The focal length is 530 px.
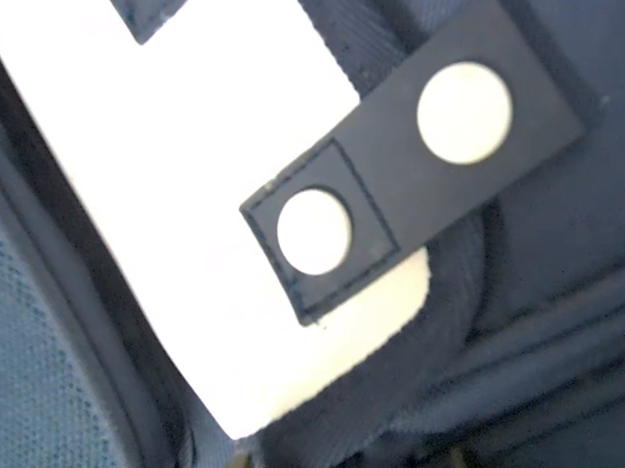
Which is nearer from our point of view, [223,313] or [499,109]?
[499,109]

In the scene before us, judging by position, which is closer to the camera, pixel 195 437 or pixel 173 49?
pixel 173 49

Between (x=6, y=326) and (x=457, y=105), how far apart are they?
10.3 cm

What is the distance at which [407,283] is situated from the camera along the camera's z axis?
3.34 inches

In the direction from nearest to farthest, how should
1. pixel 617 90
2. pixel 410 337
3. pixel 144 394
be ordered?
pixel 617 90 → pixel 410 337 → pixel 144 394

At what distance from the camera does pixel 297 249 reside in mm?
91

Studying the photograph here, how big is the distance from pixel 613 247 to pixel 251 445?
2.80 inches

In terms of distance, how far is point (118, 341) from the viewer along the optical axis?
0.114 m

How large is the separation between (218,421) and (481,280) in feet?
0.185

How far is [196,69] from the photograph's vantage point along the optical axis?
0.093m

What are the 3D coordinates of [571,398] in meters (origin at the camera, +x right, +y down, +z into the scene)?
(0.040, 0.024, 0.081)

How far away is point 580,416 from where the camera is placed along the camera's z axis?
8.1 centimetres

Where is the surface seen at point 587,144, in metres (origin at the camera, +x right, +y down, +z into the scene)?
(0.039, -0.012, 0.069)

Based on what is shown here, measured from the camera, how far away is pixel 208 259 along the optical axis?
100 mm

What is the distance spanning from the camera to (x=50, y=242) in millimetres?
112

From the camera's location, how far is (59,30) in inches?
4.11

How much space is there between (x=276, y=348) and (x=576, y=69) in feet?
0.215

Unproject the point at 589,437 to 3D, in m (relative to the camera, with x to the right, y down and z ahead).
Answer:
(0.043, 0.029, 0.081)

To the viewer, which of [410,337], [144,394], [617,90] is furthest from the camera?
[144,394]

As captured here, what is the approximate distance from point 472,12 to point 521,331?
0.148 ft

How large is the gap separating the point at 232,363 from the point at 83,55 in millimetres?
62

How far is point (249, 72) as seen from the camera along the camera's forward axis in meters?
0.089
